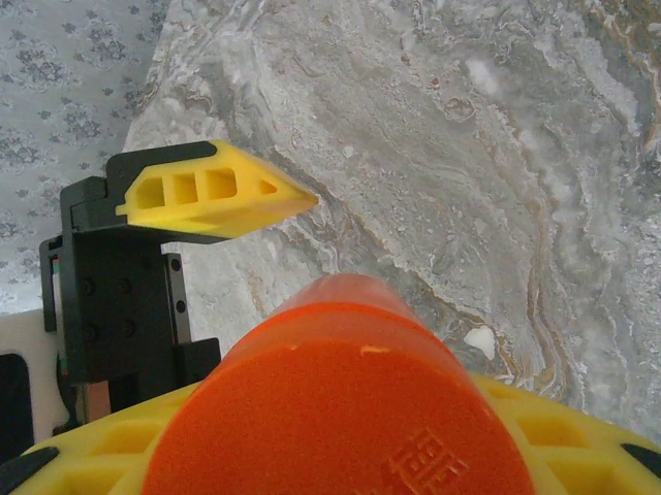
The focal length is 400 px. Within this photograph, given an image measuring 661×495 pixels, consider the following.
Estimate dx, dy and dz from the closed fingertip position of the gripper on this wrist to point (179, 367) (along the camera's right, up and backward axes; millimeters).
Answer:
(-67, -16, -80)

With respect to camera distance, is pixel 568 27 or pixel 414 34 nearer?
pixel 568 27

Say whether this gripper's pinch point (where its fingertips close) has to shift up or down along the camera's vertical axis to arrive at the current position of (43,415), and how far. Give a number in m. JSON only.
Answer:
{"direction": "down", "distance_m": 0.023}

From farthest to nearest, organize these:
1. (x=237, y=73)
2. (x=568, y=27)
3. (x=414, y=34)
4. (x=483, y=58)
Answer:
(x=237, y=73) → (x=414, y=34) → (x=483, y=58) → (x=568, y=27)

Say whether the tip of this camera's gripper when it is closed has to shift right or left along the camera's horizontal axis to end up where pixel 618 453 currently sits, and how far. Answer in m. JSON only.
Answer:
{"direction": "right", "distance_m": 0.041}

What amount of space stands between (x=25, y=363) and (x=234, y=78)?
36.3cm

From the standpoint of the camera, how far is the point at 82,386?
0.463 ft

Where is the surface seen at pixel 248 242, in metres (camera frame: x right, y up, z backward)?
(-0.082, 0.005, -0.398)

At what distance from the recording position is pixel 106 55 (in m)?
0.55

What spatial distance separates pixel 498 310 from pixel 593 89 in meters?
0.14

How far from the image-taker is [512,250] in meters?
0.26

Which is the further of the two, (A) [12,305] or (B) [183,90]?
(A) [12,305]

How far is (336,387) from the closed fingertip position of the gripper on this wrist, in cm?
4.6

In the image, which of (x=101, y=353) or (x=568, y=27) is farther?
(x=568, y=27)

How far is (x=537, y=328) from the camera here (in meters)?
0.25

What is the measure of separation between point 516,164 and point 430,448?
248 millimetres

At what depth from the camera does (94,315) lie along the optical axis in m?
0.14

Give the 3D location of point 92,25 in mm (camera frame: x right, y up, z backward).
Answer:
(-311, 290, -518)

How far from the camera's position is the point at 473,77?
0.914 feet

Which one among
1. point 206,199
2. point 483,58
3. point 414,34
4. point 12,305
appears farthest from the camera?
point 12,305

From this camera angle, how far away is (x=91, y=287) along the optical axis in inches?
5.77

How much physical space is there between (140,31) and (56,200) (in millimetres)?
274

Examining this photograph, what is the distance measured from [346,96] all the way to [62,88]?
1.385 feet

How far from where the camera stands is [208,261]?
1.419 ft

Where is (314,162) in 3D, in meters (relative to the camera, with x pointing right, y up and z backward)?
(-0.015, 0.076, -0.356)

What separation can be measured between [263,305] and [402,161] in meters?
0.18

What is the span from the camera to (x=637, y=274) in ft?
0.72
